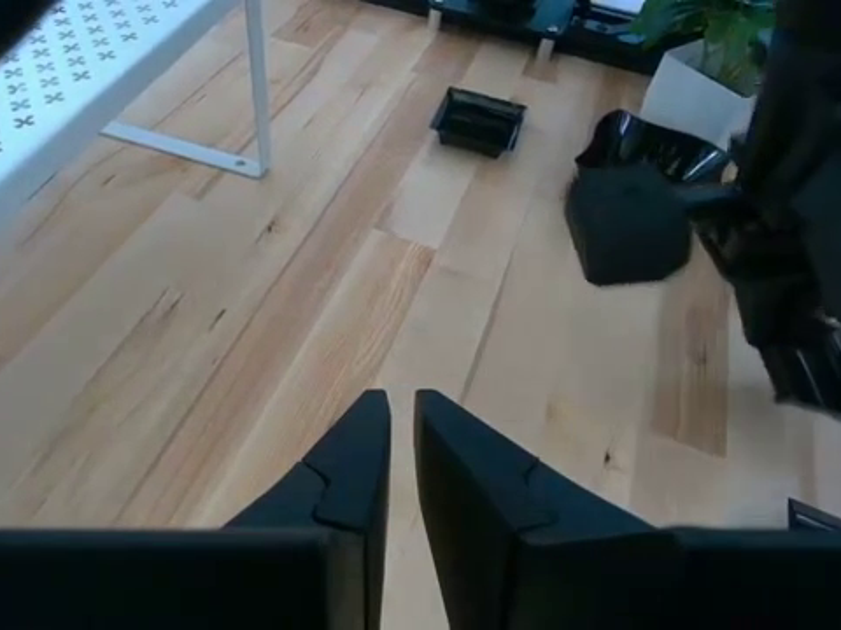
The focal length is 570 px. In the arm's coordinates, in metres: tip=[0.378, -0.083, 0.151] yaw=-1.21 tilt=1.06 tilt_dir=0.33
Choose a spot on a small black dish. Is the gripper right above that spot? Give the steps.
Small black dish: pixel (479, 121)
Where the gripper would land: (360, 621)
Offset right in the image ≈ 0.090 m
Offset up in the image ≈ 0.333 m
Image right, in the arm's axes = (cos(yaw), sin(yaw)) = (cos(-1.21), sin(-1.21)) = (0.353, -0.936)
Image up, in the arm's axes = (-sin(yaw), cos(yaw)) = (0.936, 0.353)
Move = offset right × image right + offset up × image up = 0.090 × (0.353, -0.936) + 0.333 × (0.936, 0.353) = (0.343, 0.033) m
Target = tip + move = (0.378, -0.083) + (0.343, 0.033) = (0.721, -0.050) m
Length of the move = √(0.343² + 0.033²) = 0.345 m
Lined up (within 0.02 m)? 0.345 ≥ 0.02, so no
